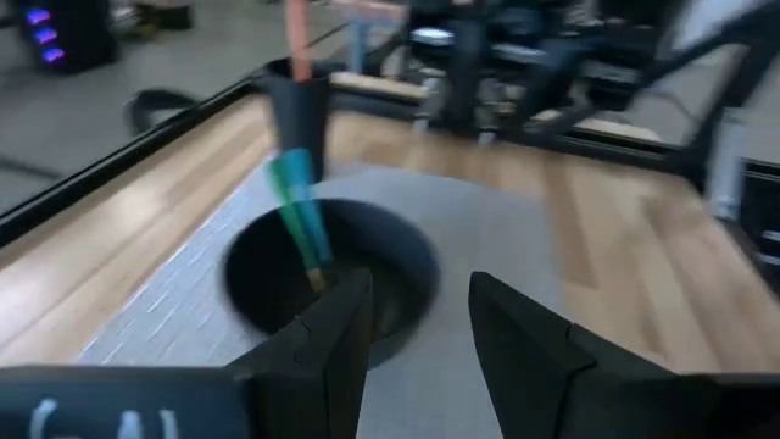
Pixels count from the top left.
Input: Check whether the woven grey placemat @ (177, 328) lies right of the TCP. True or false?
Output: False.
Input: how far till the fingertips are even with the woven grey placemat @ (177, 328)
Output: Still 16.1 centimetres.
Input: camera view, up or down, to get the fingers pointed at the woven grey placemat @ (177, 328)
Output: Move down in the image.
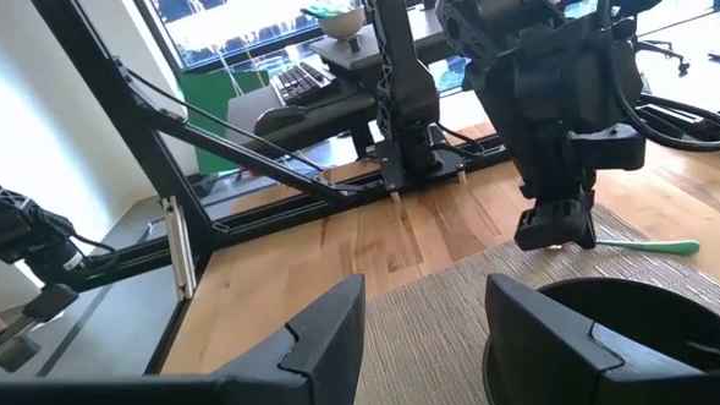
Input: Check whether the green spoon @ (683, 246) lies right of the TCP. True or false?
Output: True.
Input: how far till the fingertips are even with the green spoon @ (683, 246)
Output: Still 25.0 centimetres.
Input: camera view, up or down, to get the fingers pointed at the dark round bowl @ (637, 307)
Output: Move down in the image.
